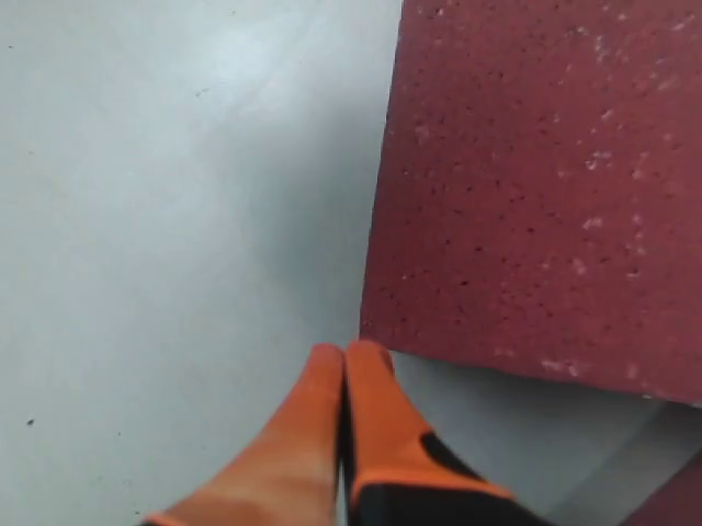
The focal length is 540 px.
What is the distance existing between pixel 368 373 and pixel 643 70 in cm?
12.6

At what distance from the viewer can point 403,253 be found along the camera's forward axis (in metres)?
0.169

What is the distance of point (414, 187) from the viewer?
0.172m

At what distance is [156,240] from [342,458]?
0.177 meters

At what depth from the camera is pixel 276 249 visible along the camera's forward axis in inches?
9.12

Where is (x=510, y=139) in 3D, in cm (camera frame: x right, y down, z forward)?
(4.9, -3.1, 16.6)

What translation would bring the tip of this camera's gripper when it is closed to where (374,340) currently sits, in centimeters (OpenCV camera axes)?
(0.8, -0.1, 4.6)

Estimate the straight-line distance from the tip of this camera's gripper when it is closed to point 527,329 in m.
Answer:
0.063

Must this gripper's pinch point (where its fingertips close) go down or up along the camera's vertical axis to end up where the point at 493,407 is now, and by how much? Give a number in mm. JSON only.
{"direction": "down", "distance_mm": 29}

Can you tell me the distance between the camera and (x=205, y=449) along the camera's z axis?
8.79 inches

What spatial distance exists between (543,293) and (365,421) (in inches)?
3.56

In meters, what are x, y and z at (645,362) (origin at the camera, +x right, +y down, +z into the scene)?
(0.079, 0.032, 0.146)

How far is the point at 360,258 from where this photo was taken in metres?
0.218

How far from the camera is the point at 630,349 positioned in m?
0.148

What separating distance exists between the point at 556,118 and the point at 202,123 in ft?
0.528

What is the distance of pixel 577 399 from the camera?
0.193 metres

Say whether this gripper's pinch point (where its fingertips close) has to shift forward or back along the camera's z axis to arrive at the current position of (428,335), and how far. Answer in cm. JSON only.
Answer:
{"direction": "forward", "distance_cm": 4.2}

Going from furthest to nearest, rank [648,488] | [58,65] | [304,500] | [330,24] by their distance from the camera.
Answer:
[58,65]
[330,24]
[648,488]
[304,500]

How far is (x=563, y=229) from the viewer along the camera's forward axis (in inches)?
6.21

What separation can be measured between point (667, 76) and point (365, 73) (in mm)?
118

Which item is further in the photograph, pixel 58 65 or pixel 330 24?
pixel 58 65

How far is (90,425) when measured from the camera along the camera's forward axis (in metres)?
0.238

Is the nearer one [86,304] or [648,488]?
[648,488]

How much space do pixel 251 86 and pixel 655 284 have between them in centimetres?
18.5

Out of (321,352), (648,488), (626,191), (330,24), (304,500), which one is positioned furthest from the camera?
(330,24)

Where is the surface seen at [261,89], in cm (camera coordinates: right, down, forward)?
(-4.0, -7.0, 25.0)

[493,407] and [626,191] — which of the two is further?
[493,407]
